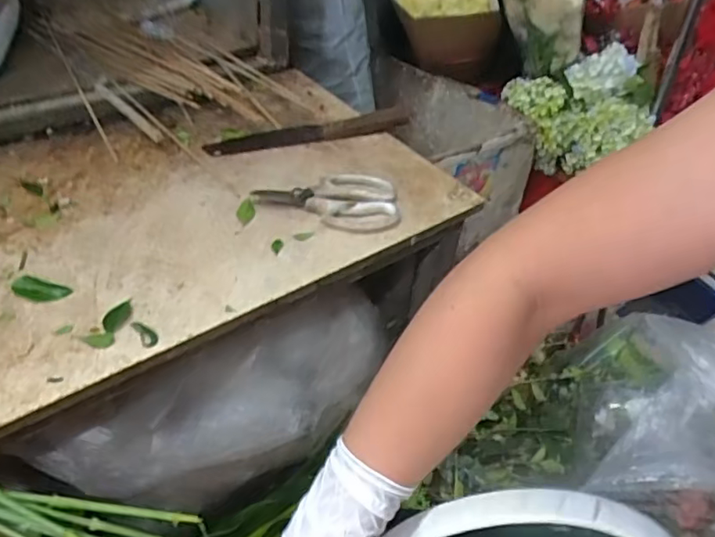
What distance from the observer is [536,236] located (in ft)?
0.995

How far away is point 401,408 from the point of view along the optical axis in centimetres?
33.0

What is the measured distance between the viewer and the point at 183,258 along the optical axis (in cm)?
57.4

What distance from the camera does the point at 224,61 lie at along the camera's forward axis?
893 mm

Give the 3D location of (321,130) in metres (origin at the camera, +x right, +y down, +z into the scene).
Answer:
(-0.050, -0.188, 0.769)

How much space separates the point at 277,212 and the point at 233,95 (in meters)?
0.267

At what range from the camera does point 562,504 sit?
337mm

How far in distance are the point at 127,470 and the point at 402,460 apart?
0.347 metres

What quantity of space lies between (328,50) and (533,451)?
79.9cm

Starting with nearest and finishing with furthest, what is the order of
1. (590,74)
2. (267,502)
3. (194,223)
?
1. (194,223)
2. (267,502)
3. (590,74)

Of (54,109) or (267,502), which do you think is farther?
(54,109)

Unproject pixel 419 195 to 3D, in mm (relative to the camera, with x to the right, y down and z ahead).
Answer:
(75, -88, 678)

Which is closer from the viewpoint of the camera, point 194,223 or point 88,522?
point 88,522

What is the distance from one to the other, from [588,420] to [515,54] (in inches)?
28.56

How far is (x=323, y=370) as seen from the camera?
0.730m

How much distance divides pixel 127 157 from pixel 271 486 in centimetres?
45.7

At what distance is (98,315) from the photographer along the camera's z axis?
50.5cm

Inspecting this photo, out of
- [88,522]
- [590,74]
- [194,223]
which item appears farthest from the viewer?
[590,74]

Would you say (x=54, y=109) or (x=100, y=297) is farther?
(x=54, y=109)

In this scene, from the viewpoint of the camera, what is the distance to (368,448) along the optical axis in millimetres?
340

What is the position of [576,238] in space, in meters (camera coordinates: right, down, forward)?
(0.110, -0.015, 0.283)

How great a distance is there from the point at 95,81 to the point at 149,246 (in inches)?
15.40

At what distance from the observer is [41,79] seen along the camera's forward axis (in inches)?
32.24
